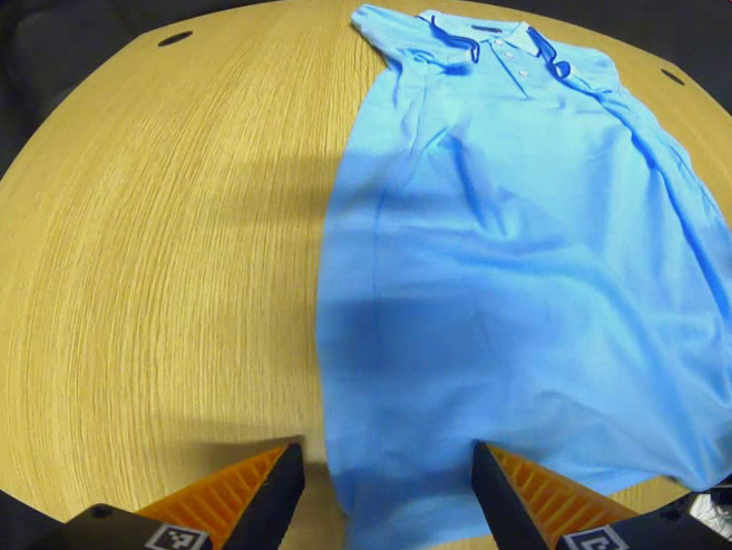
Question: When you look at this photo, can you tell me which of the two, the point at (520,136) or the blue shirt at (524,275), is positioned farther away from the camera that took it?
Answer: point at (520,136)

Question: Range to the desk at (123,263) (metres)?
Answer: 0.191

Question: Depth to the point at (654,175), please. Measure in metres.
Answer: 0.211

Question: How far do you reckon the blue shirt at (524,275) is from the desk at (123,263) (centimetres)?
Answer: 24.1

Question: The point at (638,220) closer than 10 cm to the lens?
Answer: No.

